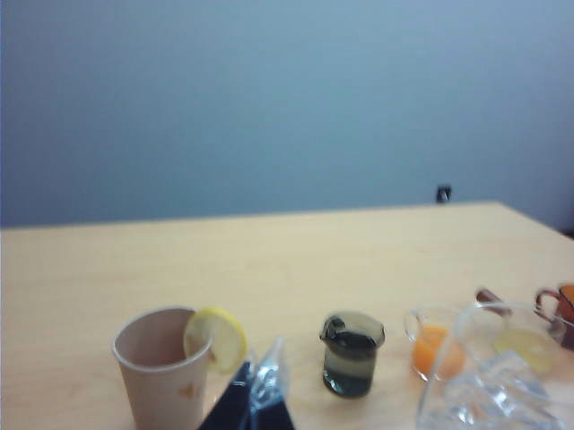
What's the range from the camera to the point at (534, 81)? 78.3 in
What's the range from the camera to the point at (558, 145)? 86.9 in
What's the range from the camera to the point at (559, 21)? 73.8 in
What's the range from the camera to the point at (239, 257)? 25.1 in
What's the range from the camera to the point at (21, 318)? 18.4 in
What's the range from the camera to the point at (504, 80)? 76.2 in
